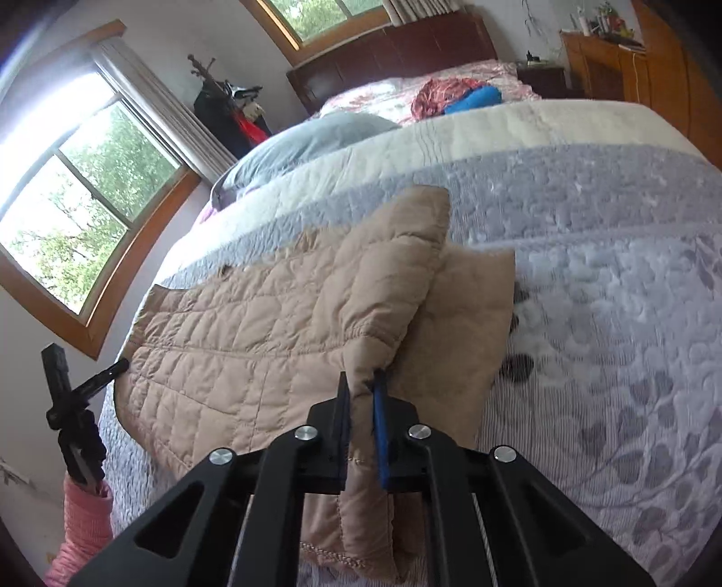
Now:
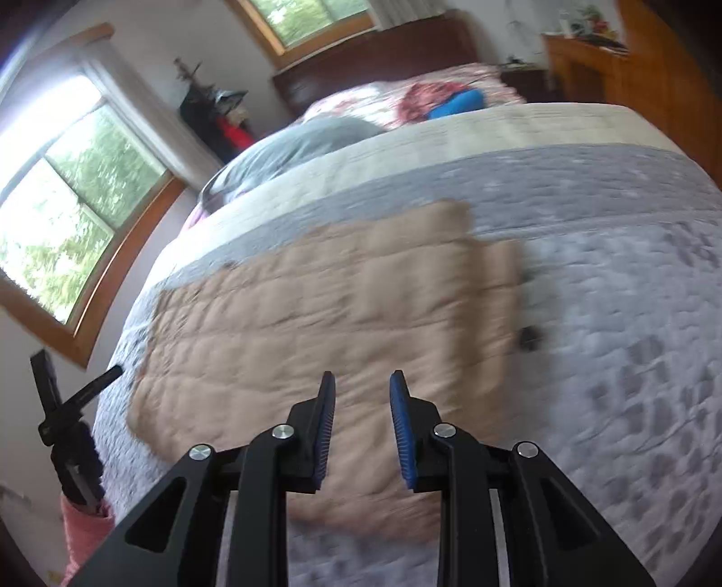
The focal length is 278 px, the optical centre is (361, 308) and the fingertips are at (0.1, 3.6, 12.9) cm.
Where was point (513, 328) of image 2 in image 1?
[505, 355]
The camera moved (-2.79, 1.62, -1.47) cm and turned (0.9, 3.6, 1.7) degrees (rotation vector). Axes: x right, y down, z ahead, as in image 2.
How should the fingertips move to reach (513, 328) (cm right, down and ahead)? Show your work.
Same point in image 1: (505, 355)
Lens distortion: too large to triangulate
Estimated depth ≈ 17.7 cm
Right of the camera ≈ 10.9 cm
Down from the camera ≈ 1.5 cm
Offset = (right, down, depth) − fingertips = (10.9, 1.5, 17.7) − (0.1, 3.6, 12.9) = (10.8, -2.1, 4.8) cm
Between the fingers? no
